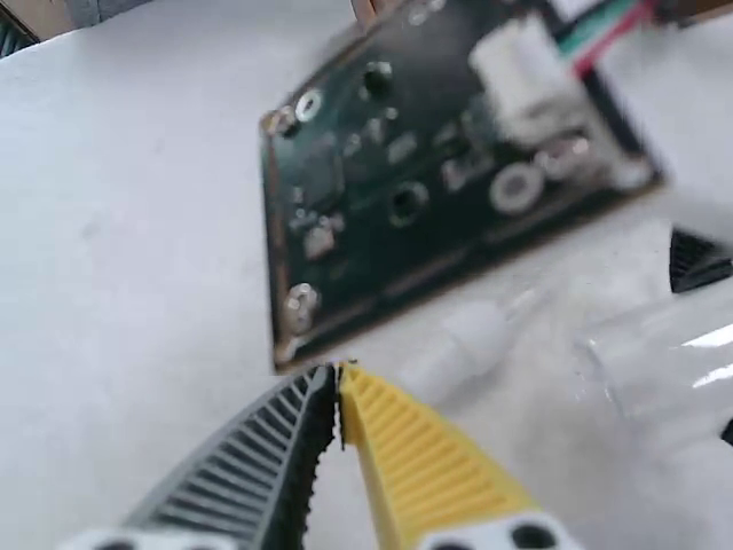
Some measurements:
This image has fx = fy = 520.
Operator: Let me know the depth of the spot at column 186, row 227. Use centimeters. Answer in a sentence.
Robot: In camera coordinates, the spot at column 186, row 227 has a depth of 30.6 cm.
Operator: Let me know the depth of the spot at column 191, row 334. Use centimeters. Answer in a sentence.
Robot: In camera coordinates, the spot at column 191, row 334 has a depth of 27.0 cm.
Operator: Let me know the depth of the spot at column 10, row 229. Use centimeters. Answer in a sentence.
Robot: In camera coordinates, the spot at column 10, row 229 has a depth of 35.1 cm.
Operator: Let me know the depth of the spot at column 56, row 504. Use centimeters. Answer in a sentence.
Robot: In camera coordinates, the spot at column 56, row 504 has a depth of 24.0 cm.
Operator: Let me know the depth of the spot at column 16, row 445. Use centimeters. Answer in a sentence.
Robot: In camera coordinates, the spot at column 16, row 445 has a depth of 26.3 cm.
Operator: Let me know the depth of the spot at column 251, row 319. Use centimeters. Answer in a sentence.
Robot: In camera coordinates, the spot at column 251, row 319 has a depth of 26.4 cm.
